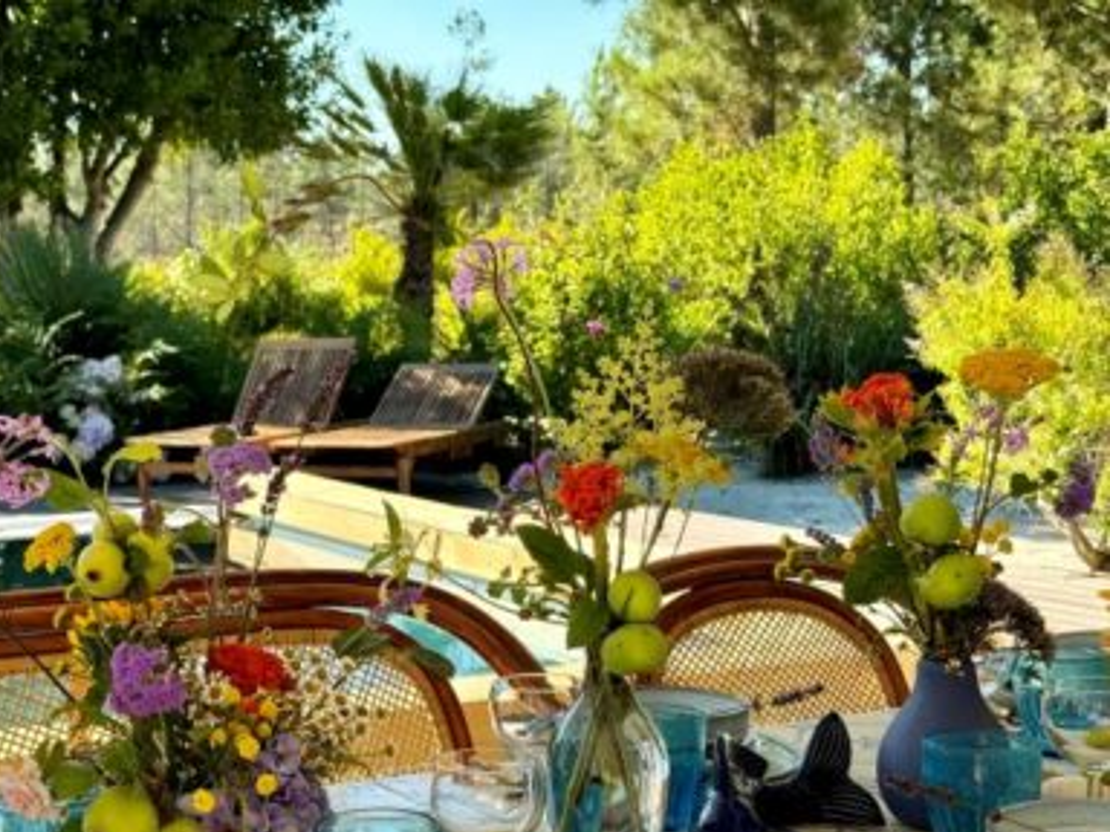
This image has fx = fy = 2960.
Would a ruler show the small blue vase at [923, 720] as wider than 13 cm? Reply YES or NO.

NO

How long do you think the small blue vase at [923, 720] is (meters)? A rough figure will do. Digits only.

0.14

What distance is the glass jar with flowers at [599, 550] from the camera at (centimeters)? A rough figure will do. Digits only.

237

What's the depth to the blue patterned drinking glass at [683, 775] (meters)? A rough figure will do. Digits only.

2.57

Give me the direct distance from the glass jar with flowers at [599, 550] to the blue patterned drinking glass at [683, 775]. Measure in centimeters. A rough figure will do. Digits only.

29

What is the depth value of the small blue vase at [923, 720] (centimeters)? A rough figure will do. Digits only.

257

